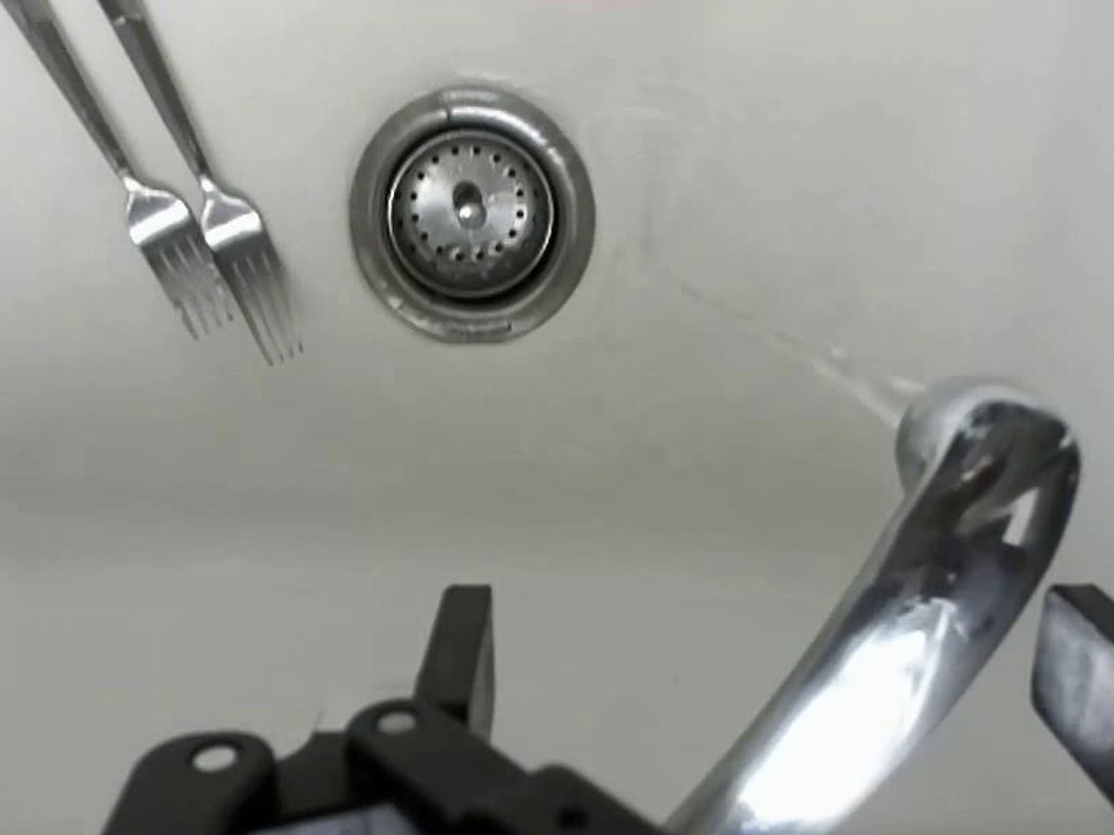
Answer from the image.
width of the drain at [469, 195] in scene (millimetres): 113
the drain at [469, 195] range from camera (millimetres): 473
